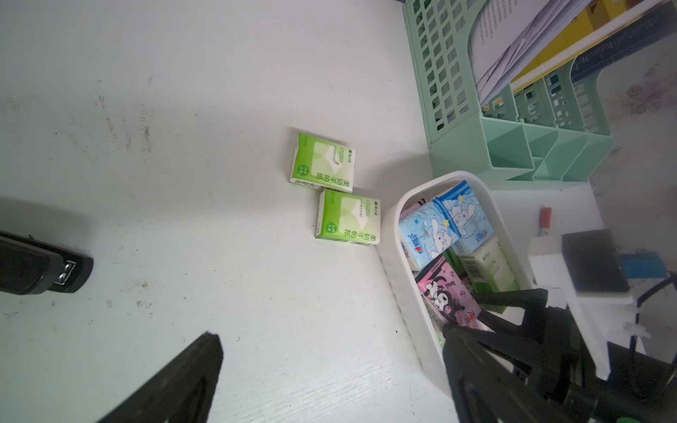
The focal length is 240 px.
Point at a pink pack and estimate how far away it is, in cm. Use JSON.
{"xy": [443, 288], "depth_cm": 27.3}
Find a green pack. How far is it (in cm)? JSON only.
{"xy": [349, 215], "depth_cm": 27.4}
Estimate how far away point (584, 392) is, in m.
0.17
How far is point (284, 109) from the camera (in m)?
0.31
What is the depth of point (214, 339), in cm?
9.1
